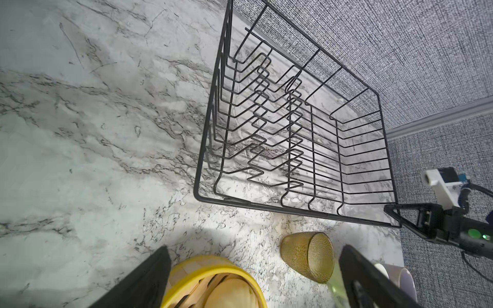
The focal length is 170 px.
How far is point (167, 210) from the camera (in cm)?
24.8
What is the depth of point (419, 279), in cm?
63.2
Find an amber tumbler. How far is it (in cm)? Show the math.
Position in the image: (307, 251)
Endpoints: (281, 257), (333, 257)
Size in pixels = 333 - 281 = 52 px
Actual size: about 9.2 cm
Distance from the camera = focal length * actual size / size in pixels = 170 * 9.2 / 52 = 30.1 cm
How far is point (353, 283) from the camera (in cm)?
7.6
